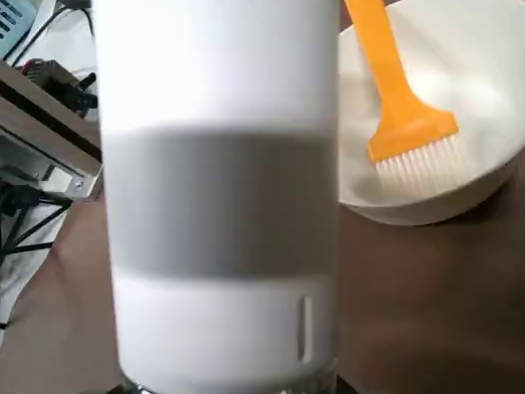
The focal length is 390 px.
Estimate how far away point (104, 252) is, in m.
0.32
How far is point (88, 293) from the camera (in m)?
0.30
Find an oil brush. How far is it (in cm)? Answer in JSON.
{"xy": [401, 89], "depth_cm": 19.1}
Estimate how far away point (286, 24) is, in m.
0.08
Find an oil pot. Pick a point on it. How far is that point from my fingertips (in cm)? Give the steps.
Where the fingertips would meet: at (245, 361), depth ≈ 15.6 cm
Oil pot: at (219, 229), depth ≈ 8.0 cm
Forward = object depth - fingertip depth = 8.0 - 15.6 = -7.6 cm
Right of the fingertips ≈ -0.1 cm
Down from the fingertips ≈ -5.2 cm
Distance = sqrt(forward^2 + right^2 + down^2) = sqrt((-7.6)^2 + (-0.1)^2 + (-5.2)^2) = 9.2 cm
